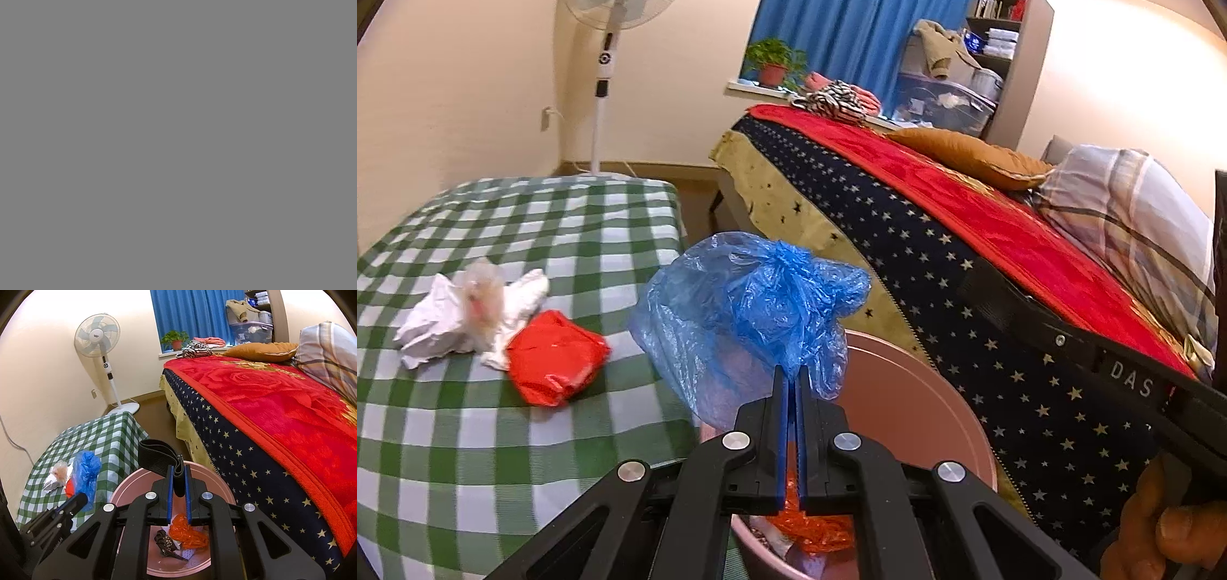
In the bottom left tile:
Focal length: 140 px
* **viewer distance to the pink bin @ [134, 482]:** 11.7 inches
* **camera depth of the red blanket @ [279, 406]:** 7.0 inches
* **far object the white standing fan @ [98, 336] vs the dark wrapper @ [165, 542]:** the white standing fan
* **far object the surface at [120, 340] vs the surface at [143, 437]:** the surface at [120, 340]
